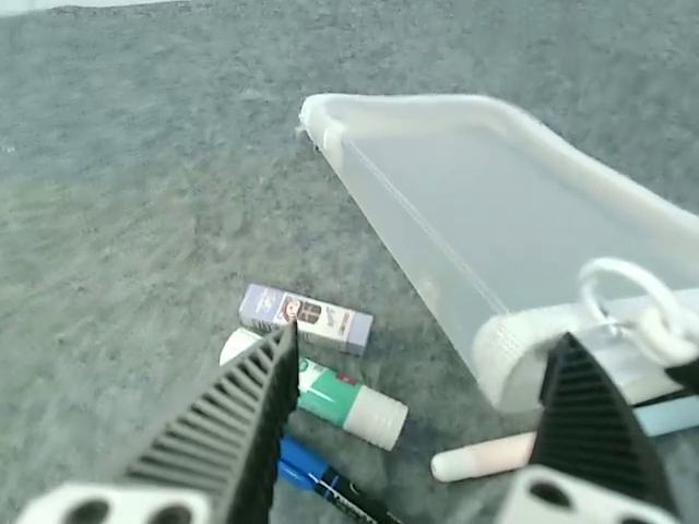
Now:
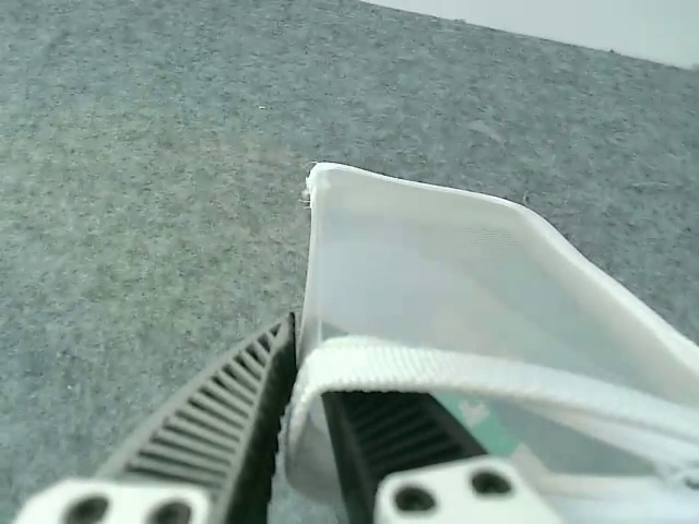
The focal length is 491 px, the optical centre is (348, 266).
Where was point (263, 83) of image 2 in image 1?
[12, 126]
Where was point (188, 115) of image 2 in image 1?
out of view
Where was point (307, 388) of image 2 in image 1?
moved
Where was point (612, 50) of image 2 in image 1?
out of view
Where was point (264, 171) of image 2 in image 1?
[36, 218]
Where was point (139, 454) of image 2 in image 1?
on the gripper
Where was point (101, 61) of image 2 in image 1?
out of view
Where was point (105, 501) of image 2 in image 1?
on the gripper
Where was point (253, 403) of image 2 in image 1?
on the gripper
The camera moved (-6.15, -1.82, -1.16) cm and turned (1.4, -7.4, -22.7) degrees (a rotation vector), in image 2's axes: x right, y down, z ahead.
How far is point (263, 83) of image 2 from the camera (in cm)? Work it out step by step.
Same point in image 1: (12, 126)
Lens distortion: small
With the camera's turn undone = (12, 126) rotated by (-1.4, 7.4, 22.7) degrees = (168, 49)
Disparity in x = 168 - 263 = -95 px
Pixels from centre = 168 - 348 = -180 px
Depth = (focal length × move right - pixels from centre × move ahead) / disparity = (491 × (-6.15) - (-180) × (-1.16)) / (-95) = (-3019.65 - 208.8) / (-95) = -3228.45 / (-95) = 34.0 cm
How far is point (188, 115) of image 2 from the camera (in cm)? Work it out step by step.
Same point in image 1: out of view, so can't triangulate
Estimated depth ≈ 31.9 cm
